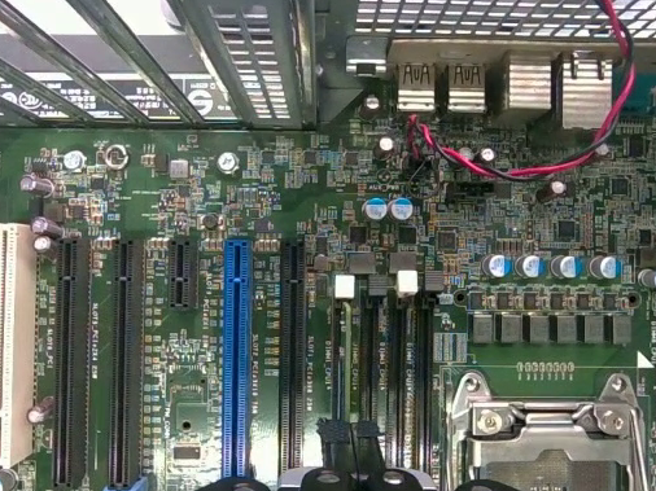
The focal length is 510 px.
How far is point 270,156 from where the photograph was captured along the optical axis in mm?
194

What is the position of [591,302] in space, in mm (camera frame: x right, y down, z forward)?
(100, 22, 193)

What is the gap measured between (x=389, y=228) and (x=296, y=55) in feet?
0.278

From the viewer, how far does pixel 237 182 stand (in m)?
0.194

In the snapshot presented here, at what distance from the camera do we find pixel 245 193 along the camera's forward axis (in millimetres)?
194

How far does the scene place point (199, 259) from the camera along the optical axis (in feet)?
0.631

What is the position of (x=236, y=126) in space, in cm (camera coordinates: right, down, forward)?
(-3.4, -4.5, 19.2)

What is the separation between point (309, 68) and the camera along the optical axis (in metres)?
0.139

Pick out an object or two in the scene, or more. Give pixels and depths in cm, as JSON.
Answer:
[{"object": "empty CPU socket", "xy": [547, 456], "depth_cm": 18.8}]

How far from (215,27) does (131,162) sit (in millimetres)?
98

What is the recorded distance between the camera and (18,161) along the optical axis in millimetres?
192

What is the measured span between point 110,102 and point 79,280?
6.6 centimetres

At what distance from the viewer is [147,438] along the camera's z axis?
190 millimetres

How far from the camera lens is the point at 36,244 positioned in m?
0.181

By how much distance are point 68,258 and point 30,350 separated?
0.037 m
